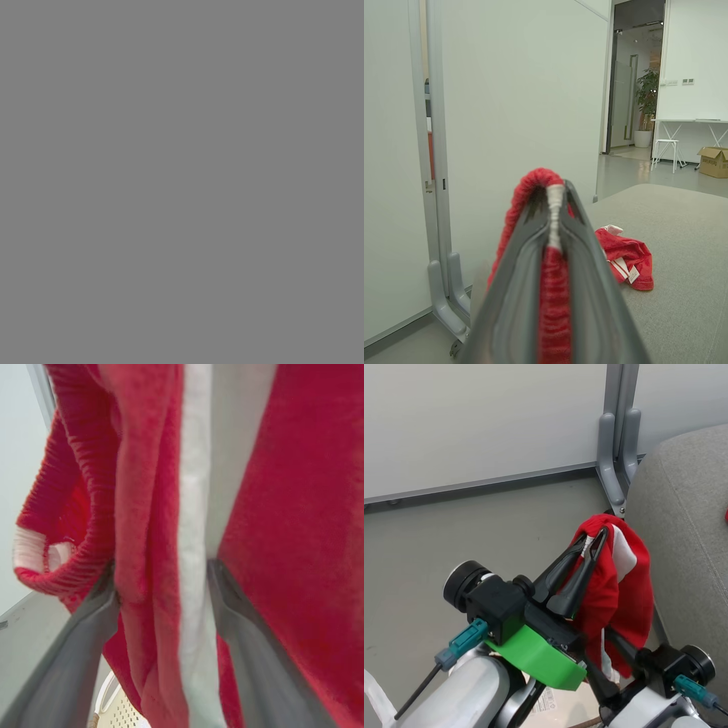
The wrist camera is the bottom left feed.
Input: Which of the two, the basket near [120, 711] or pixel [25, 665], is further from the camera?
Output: pixel [25, 665]
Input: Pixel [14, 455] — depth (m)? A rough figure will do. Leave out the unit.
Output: 0.68
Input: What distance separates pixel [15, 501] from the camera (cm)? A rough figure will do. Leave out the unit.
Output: 70
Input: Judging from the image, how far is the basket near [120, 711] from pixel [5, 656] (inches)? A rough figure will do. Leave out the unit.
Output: 18
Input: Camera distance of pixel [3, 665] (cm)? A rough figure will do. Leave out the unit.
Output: 64
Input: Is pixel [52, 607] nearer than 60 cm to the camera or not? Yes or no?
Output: no
